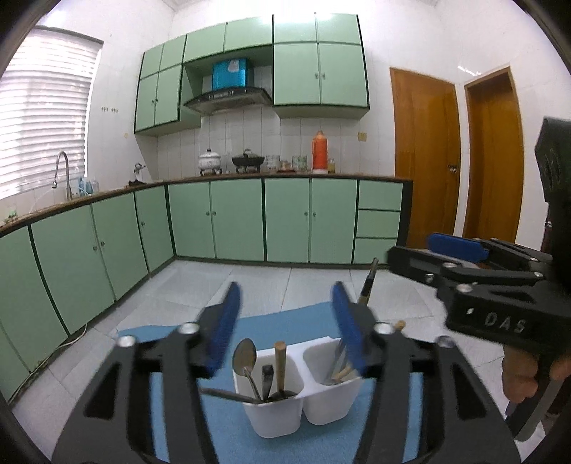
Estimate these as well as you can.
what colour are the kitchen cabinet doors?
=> pale green
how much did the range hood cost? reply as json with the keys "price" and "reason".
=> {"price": null, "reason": "can't tell the price from a photo"}
Depth to the spot at pixel (413, 81), please.
=> 1.65m, roughly.
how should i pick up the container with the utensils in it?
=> grip it by its sides and keep it upright so nothing tips out.
